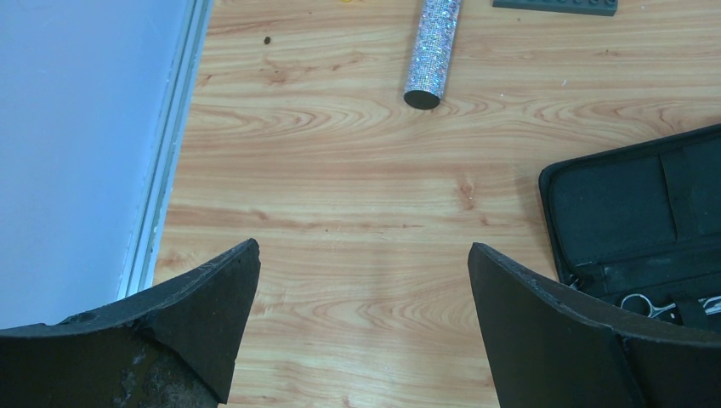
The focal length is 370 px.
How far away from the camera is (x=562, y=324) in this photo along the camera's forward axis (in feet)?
0.26

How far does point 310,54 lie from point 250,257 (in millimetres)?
361

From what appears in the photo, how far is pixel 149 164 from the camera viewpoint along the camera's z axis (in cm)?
47.1

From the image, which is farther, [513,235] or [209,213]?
[209,213]

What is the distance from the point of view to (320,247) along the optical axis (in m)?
0.37

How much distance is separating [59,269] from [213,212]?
16.1 cm

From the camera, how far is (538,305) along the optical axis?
91 mm

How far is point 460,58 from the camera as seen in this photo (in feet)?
1.33

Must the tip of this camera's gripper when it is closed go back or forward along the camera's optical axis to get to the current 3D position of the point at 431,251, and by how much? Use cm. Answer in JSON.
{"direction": "forward", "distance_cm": 20.1}

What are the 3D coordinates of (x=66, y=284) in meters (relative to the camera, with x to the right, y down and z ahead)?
(-0.313, 0.080, 0.378)

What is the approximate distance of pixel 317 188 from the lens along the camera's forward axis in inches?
15.18

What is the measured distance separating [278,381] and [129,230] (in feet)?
0.91

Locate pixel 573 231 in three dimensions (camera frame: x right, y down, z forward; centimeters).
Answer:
(17.8, 2.1, 31.5)

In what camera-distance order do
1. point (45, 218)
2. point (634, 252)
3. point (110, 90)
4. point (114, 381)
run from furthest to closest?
1. point (110, 90)
2. point (45, 218)
3. point (634, 252)
4. point (114, 381)

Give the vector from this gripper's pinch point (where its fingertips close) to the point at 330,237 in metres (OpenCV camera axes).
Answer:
(-0.035, 0.013, 0.219)

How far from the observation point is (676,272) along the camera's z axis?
30.5 centimetres

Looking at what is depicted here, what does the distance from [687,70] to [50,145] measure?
0.64 m

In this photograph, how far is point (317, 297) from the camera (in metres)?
0.35

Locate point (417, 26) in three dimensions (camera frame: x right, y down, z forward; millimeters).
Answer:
(58, -210, 425)

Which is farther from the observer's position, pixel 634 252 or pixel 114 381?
pixel 634 252

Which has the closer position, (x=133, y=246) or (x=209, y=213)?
(x=209, y=213)

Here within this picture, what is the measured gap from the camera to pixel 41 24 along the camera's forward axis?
13.52 inches

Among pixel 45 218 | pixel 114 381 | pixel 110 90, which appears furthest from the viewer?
pixel 110 90

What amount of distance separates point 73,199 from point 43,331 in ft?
1.36

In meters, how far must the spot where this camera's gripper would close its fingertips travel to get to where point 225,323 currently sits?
0.06

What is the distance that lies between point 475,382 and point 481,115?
0.26 meters

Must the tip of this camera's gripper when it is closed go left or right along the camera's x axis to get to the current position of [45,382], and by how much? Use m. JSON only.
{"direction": "left", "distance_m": 0.045}
